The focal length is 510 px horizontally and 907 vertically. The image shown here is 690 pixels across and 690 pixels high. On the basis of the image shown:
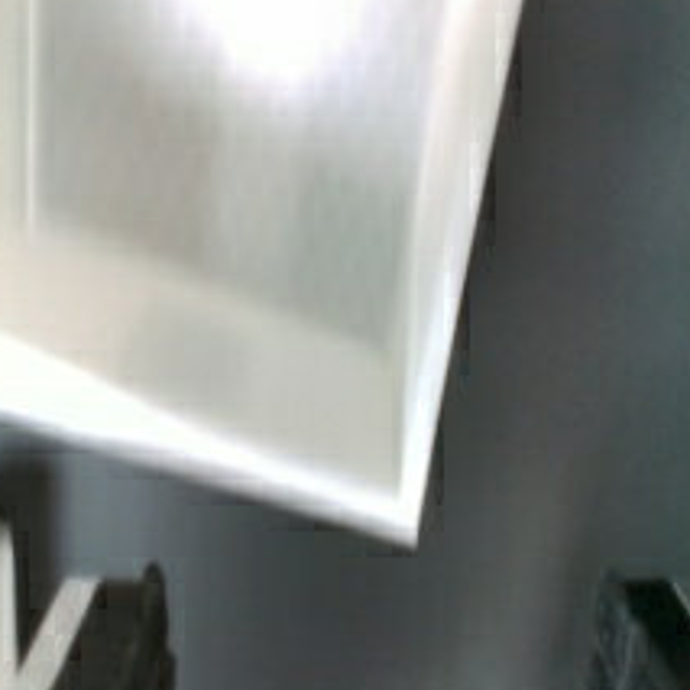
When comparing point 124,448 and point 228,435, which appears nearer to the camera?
point 228,435

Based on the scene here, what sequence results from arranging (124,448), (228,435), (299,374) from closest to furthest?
(228,435) → (299,374) → (124,448)

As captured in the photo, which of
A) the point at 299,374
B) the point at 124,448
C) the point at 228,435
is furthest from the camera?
the point at 124,448

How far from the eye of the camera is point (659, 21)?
127 mm

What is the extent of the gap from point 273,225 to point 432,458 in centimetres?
6.1

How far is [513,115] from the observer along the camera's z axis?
131 millimetres

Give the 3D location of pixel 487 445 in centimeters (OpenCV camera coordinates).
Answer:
(4.3, 1.7, 15.3)

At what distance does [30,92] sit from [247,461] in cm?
7.9

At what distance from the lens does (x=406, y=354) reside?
0.143 m

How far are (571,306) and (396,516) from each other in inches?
2.72

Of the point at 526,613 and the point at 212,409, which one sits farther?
the point at 526,613

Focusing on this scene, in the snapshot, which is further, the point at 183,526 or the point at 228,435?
the point at 183,526

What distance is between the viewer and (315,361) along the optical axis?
0.449 feet

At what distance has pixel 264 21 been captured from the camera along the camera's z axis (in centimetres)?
12.5

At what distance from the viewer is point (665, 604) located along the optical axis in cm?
7.8

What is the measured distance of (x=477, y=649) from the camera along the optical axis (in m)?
0.170

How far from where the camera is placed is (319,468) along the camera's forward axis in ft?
0.351

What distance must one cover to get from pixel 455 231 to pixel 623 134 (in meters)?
0.067

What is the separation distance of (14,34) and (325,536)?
0.368 ft

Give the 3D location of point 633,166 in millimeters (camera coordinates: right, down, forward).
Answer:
(75, -26, 134)

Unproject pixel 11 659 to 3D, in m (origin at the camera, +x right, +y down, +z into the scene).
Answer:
(-0.109, 0.058, 0.167)

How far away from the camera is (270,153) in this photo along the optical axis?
13.2 cm
